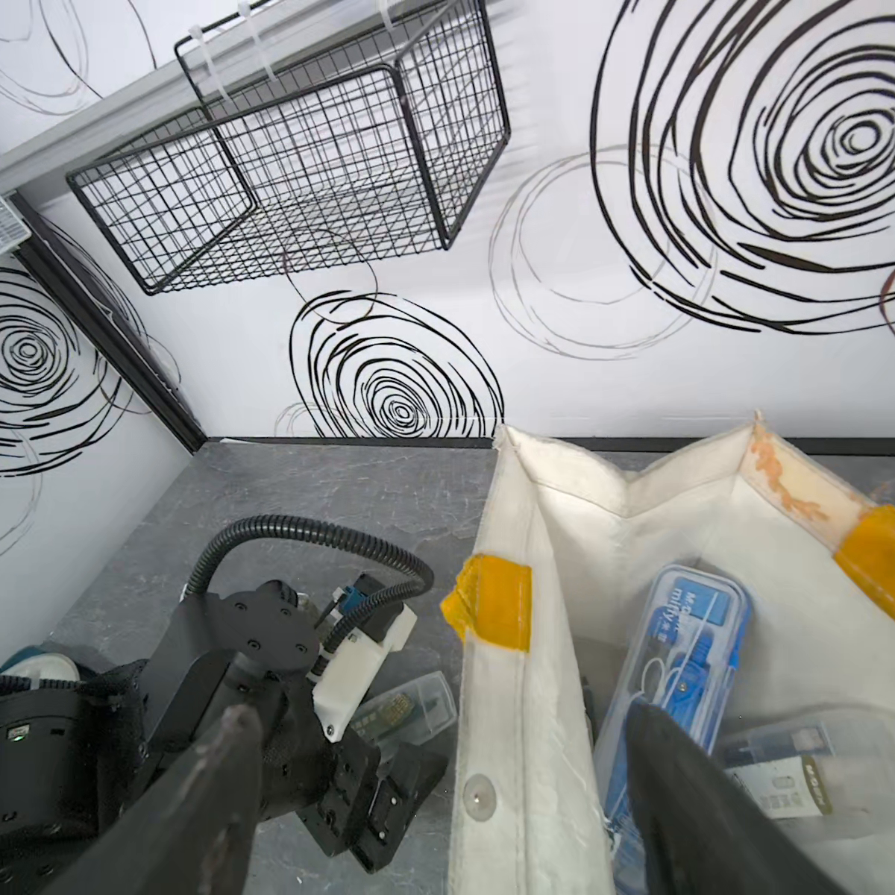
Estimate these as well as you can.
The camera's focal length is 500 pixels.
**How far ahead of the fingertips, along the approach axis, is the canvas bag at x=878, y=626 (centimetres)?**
~9.6 centimetres

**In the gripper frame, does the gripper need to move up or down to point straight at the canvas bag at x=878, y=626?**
down

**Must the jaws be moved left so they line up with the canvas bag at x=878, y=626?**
no

